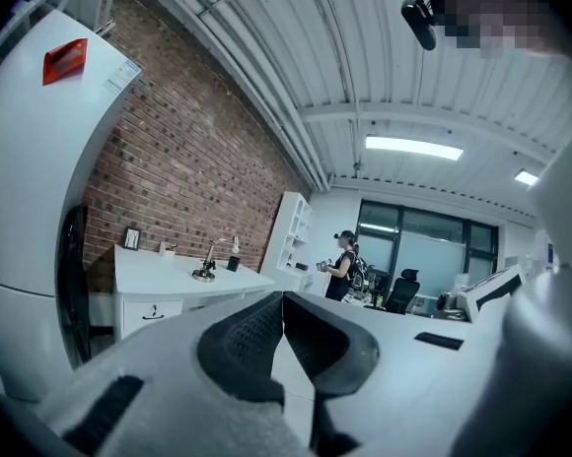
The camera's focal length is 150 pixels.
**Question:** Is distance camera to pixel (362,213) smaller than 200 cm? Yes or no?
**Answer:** no

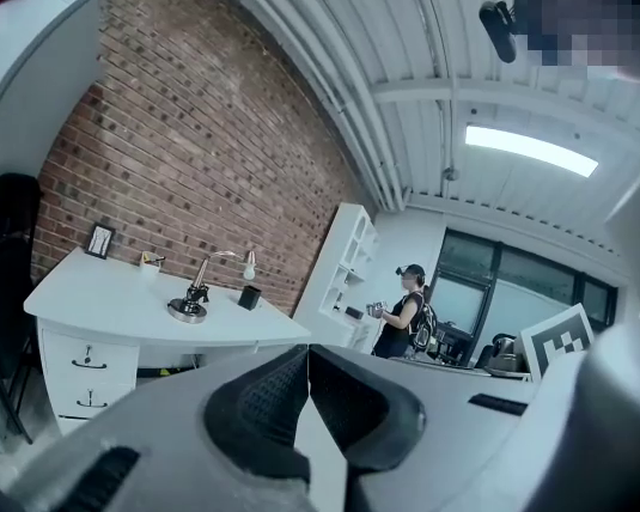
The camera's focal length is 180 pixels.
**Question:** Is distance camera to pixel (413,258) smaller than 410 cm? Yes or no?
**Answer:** yes

